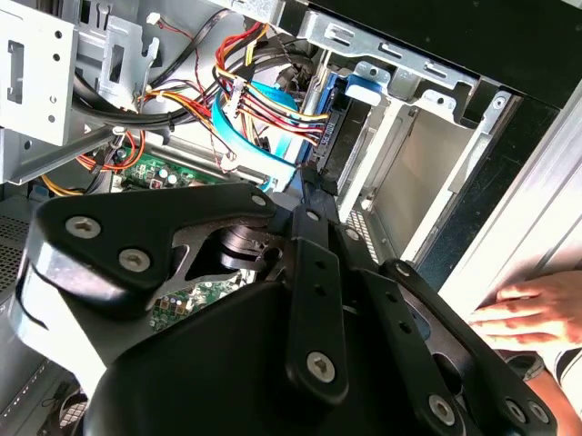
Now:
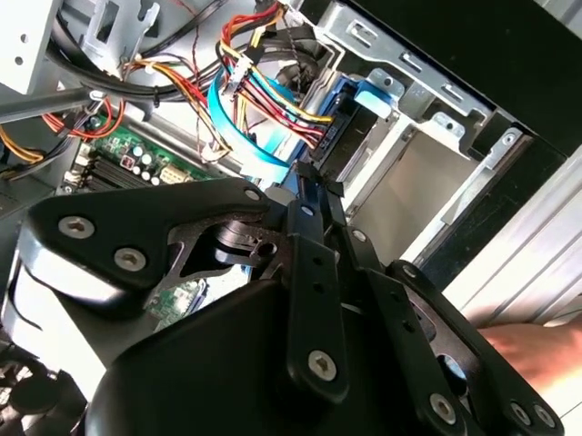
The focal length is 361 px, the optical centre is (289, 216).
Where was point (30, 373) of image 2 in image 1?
hidden
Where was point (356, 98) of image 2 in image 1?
[346, 92]
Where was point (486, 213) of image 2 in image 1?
[490, 176]
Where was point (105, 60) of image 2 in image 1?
[120, 98]
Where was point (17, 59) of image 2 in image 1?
[50, 117]
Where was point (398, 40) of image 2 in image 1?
[374, 33]
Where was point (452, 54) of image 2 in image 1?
[427, 36]
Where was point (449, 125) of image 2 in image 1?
[440, 100]
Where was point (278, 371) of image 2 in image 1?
on the gripper
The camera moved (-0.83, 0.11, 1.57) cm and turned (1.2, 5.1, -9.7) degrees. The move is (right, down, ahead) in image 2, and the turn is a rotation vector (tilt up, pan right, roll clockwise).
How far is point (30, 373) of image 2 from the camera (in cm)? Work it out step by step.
Match in image 1: hidden, so can't triangulate
Estimated depth ≈ 33.6 cm
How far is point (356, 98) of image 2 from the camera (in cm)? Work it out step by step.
Match in image 1: (346, 92)
Lens distortion: small
Corrected for the turn = (346, 92) rotated by (-1.2, -5.1, 9.7) degrees = (332, 110)
Disparity in x = 332 − 356 = -24 px
Pixels from centre = 332 − 289 = 43 px
Depth = (focal length × move right − pixels from centre × move ahead) / disparity = (361 × (-0.83) − 43 × 1.57) / (-24) = (-299.63 − 67.51) / (-24) = -367.14 / (-24) = 15.3 cm
